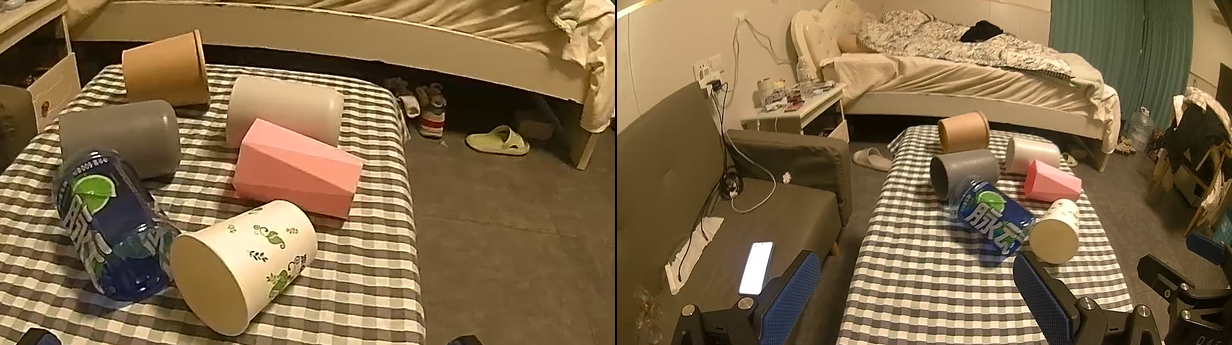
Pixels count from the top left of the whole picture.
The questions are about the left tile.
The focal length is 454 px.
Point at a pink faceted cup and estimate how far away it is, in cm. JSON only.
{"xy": [299, 170], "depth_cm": 35.1}
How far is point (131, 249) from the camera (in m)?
0.275
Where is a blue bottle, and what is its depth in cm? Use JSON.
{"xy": [111, 225], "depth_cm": 28.0}
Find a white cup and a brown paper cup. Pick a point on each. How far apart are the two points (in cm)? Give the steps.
White cup: pixel (284, 111), depth ≈ 40.0 cm
Brown paper cup: pixel (167, 71), depth ≈ 46.1 cm
Gap in the image plane ≈ 13.3 cm
Depth gap = 46.1 − 40.0 = 6.1 cm
Distance = √(gap in the image plane² + depth gap²) = √(13.3² + 6.1²) = 14.6 cm
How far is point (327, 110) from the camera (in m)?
0.398
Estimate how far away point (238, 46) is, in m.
1.328
